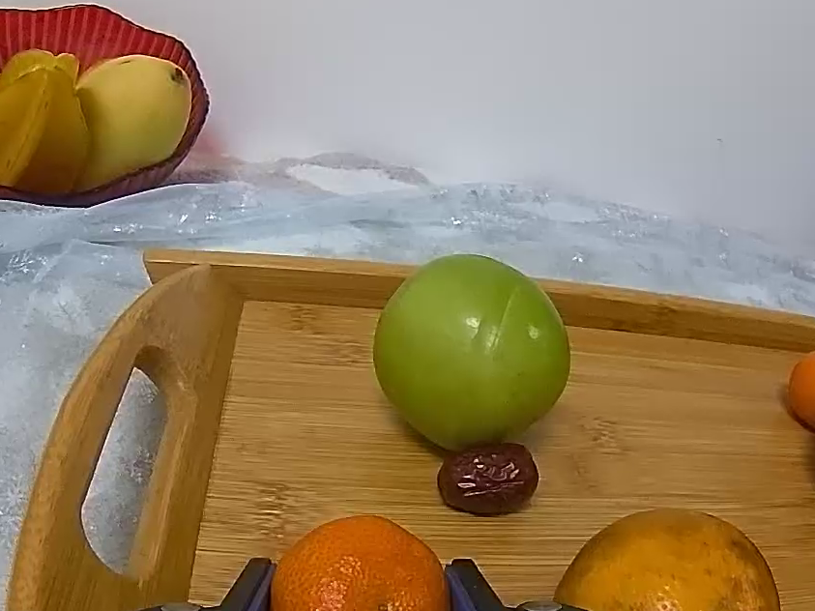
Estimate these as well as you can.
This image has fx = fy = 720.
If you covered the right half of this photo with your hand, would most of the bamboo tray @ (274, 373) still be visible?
yes

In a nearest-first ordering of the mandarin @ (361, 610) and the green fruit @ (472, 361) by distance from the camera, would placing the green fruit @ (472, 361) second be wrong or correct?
correct

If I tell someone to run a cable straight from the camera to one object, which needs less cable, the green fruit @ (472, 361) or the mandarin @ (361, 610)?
the mandarin

